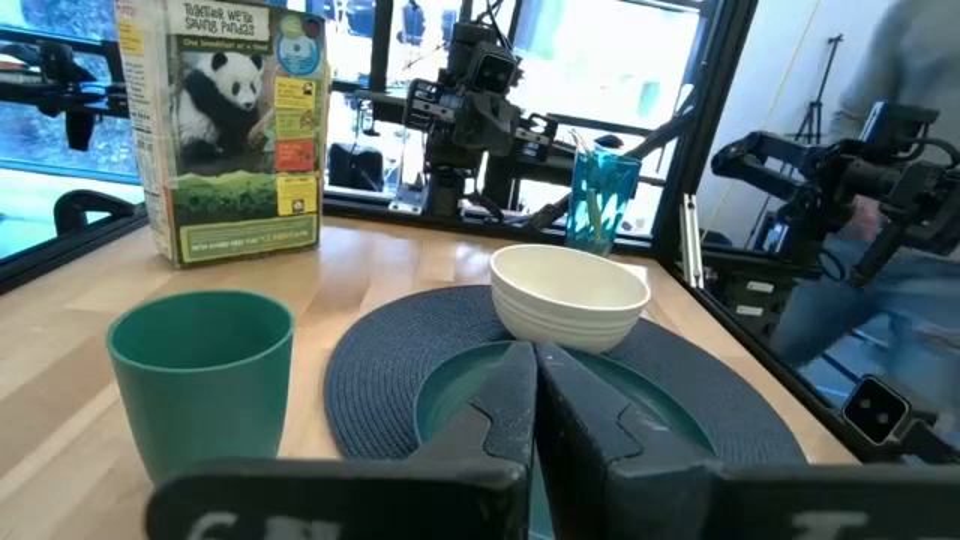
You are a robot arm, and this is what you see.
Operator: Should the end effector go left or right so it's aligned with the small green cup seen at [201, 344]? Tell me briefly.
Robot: Left, I think.
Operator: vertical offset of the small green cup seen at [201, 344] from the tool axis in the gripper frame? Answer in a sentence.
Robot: Go 7.3 centimeters down.
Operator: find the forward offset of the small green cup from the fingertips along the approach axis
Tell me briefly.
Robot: Estimated 14.4 centimeters.
